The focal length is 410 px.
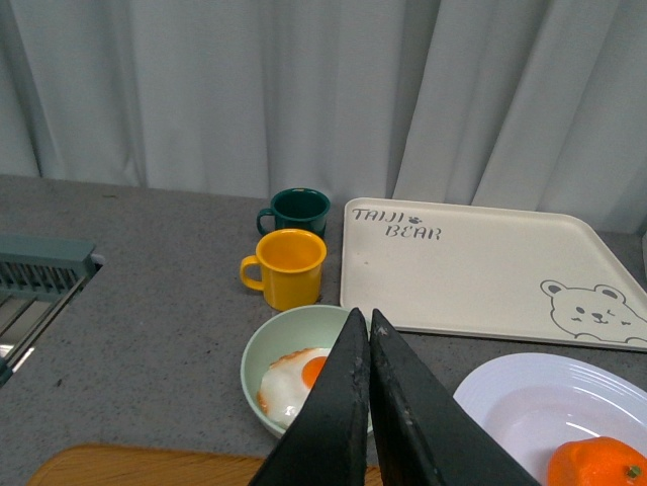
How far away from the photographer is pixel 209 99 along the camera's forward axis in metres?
0.576

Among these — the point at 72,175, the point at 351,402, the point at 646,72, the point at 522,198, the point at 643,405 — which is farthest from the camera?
the point at 72,175

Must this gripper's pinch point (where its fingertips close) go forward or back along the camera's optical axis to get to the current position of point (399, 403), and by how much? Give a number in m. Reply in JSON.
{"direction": "back", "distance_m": 0.032}

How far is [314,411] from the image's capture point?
6.6 cm

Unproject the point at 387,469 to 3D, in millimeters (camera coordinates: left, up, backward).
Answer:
(-13, -44, -80)

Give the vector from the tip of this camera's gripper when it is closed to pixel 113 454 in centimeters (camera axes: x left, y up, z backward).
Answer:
(17.3, -14.1, -20.9)

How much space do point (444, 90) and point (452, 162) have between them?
112mm

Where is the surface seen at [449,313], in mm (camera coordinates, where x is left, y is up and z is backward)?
(-148, -75, -472)

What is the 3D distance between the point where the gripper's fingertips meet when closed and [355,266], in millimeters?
431

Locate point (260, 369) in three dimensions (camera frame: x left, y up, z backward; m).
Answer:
(0.055, -0.106, -0.355)

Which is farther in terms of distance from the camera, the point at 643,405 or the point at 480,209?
the point at 480,209

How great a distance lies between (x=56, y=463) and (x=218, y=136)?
45.4 cm

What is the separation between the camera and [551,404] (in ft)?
1.203

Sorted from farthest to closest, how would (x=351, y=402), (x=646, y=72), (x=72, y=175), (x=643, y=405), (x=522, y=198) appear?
1. (x=72, y=175)
2. (x=522, y=198)
3. (x=646, y=72)
4. (x=643, y=405)
5. (x=351, y=402)

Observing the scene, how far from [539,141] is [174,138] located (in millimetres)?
536

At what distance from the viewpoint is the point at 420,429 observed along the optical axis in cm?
6.3

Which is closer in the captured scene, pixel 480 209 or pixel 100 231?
pixel 100 231

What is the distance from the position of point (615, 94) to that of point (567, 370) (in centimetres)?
37.9

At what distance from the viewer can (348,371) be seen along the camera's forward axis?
2.96 inches

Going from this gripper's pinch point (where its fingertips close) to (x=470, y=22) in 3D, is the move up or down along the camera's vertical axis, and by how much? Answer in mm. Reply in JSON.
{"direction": "up", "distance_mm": 290}

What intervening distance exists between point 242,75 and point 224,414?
0.431 metres

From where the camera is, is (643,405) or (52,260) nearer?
(643,405)

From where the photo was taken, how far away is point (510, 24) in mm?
494

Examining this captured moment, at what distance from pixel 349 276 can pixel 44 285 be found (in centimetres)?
42.4

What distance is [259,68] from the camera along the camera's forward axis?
0.546m

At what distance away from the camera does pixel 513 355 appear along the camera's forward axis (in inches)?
15.25

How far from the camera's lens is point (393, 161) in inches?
24.40
